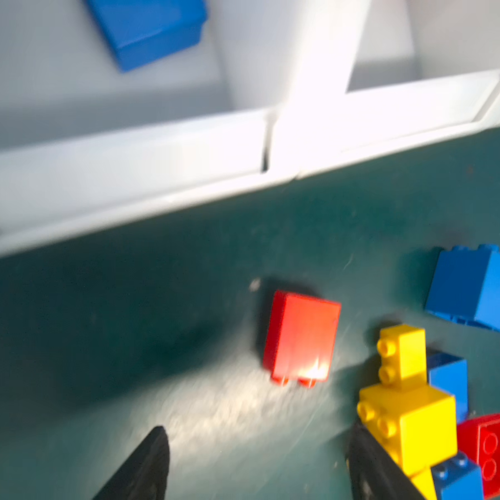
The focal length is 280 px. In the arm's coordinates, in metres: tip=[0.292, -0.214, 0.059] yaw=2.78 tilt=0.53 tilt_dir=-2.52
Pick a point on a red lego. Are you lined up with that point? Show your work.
Red lego: pixel (302, 327)
Where the gripper would land: (224, 370)
Gap right in the image ≈ 0.036 m
Gap up in the image ≈ 0.021 m
Image right, in the arm's axes = (cos(yaw), sin(yaw)) = (cos(2.78), sin(2.78)) = (-0.935, 0.354)
Image up, in the arm's axes = (-sin(yaw), cos(yaw)) = (-0.354, -0.935)
Move = gap right × image right + gap up × image up = 0.036 × (-0.935, 0.354) + 0.021 × (-0.354, -0.935) = (-0.041, -0.007) m
Goal = tip + move = (0.292, -0.214) + (-0.041, -0.007) = (0.251, -0.221) m
Length of the move = √((-0.041)² + (-0.007)²) = 0.042 m
Lined up (within 0.02 m)? 0.042 ≥ 0.02, so no
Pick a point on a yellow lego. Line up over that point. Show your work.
Yellow lego: pixel (402, 341)
Where the gripper would land: (224, 370)
Gap right in the image ≈ 0.100 m
Gap up in the image ≈ 0.009 m
Image right, in the arm's axes = (cos(yaw), sin(yaw)) = (cos(2.78), sin(2.78)) = (-0.935, 0.354)
Image up, in the arm's axes = (-sin(yaw), cos(yaw)) = (-0.354, -0.935)
Move = gap right × image right + gap up × image up = 0.100 × (-0.935, 0.354) + 0.009 × (-0.354, -0.935) = (-0.097, 0.027) m
Goal = tip + move = (0.292, -0.214) + (-0.097, 0.027) = (0.195, -0.187) m
Length of the move = √((-0.097)² + 0.027²) = 0.101 m
Lined up before the move (within 0.02 m)? 0.101 ≥ 0.02, so no
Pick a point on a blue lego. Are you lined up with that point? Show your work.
Blue lego: pixel (475, 290)
Where the gripper would land: (224, 370)
Gap right in the image ≈ 0.138 m
Gap up in the image ≈ 0.035 m
Image right, in the arm's axes = (cos(yaw), sin(yaw)) = (cos(2.78), sin(2.78)) = (-0.935, 0.354)
Image up, in the arm's axes = (-sin(yaw), cos(yaw)) = (-0.354, -0.935)
Move = gap right × image right + gap up × image up = 0.138 × (-0.935, 0.354) + 0.035 × (-0.354, -0.935) = (-0.141, 0.016) m
Goal = tip + move = (0.292, -0.214) + (-0.141, 0.016) = (0.151, -0.198) m
Length of the move = √((-0.141)² + 0.016²) = 0.142 m
Lined up (within 0.02 m)? 0.142 ≥ 0.02, so no
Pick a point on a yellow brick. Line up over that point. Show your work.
Yellow brick: pixel (411, 419)
Where the gripper would land: (224, 370)
Gap right in the image ≈ 0.091 m
Gap up in the image ≈ -0.024 m
Image right, in the arm's axes = (cos(yaw), sin(yaw)) = (cos(2.78), sin(2.78)) = (-0.935, 0.354)
Image up, in the arm's axes = (-sin(yaw), cos(yaw)) = (-0.354, -0.935)
Move = gap right × image right + gap up × image up = 0.091 × (-0.935, 0.354) + (-0.024) × (-0.354, -0.935) = (-0.077, 0.055) m
Goal = tip + move = (0.292, -0.214) + (-0.077, 0.055) = (0.215, -0.159) m
Length of the move = √((-0.077)² + 0.055²) = 0.095 m
Lined up before the move (within 0.02 m)? 0.095 ≥ 0.02, so no
